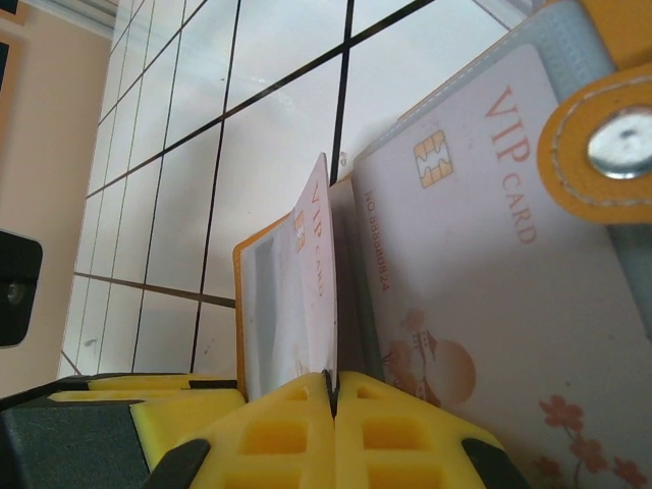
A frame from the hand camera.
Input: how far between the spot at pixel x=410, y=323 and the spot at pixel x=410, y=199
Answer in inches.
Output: My estimate is 1in.
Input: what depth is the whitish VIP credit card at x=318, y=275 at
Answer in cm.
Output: Roughly 10cm.
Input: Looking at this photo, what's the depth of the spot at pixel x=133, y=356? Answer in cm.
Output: It's roughly 29cm from the lens.
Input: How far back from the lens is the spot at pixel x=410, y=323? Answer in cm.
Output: The spot at pixel x=410, y=323 sits about 9cm away.
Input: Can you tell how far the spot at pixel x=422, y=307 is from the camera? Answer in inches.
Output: The spot at pixel x=422, y=307 sits about 3in away.
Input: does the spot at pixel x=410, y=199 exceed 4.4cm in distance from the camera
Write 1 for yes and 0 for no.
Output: 1
